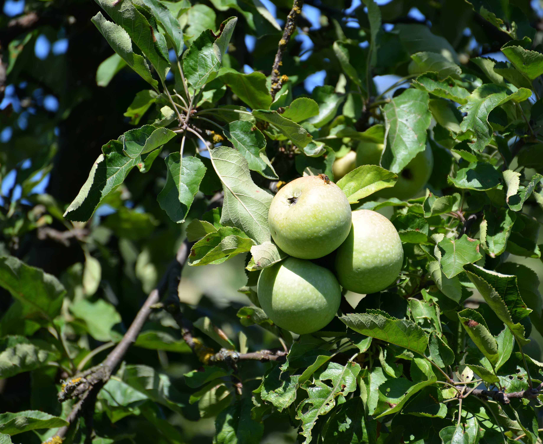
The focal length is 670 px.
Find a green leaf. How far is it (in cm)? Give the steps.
Position in the image: (241, 195)
Endpoints: (221, 147), (261, 242)
Span in pixels = sqrt((261 - 221)**2 + (242 - 147)**2) = 103 px
Actual span ~ 8.2 cm
Distance = focal length * actual span / span in pixels = 670 * 8.2 / 103 = 53.3 cm
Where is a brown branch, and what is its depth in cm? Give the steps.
Position in the image: (114, 360)
Endpoints: (49, 441), (189, 249)
Span in pixels = sqrt((189 - 49)**2 + (441 - 249)**2) = 238 px
Actual span ~ 23.0 cm
Distance = focal length * actual span / span in pixels = 670 * 23.0 / 238 = 64.7 cm
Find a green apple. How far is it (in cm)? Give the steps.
Position in the image: (369, 254)
Endpoints: (361, 293), (378, 213)
Span in pixels = sqrt((378 - 361)**2 + (293 - 213)**2) = 82 px
Actual span ~ 6.2 cm
Distance = focal length * actual span / span in pixels = 670 * 6.2 / 82 = 50.7 cm
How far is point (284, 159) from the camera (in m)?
0.63
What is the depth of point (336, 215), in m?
0.49
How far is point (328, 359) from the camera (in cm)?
50.3
